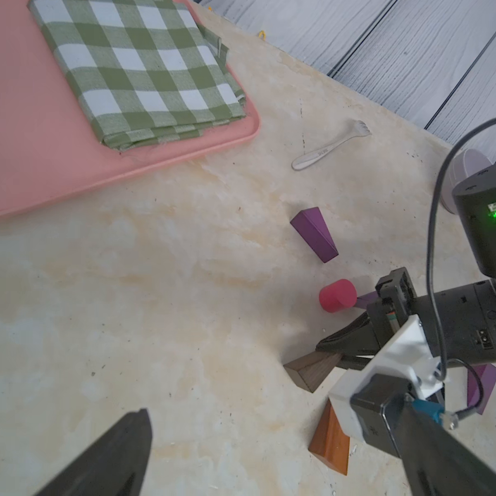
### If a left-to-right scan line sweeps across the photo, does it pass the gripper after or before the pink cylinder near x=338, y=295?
before

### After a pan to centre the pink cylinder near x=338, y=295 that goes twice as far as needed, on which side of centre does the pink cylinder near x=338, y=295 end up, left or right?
left

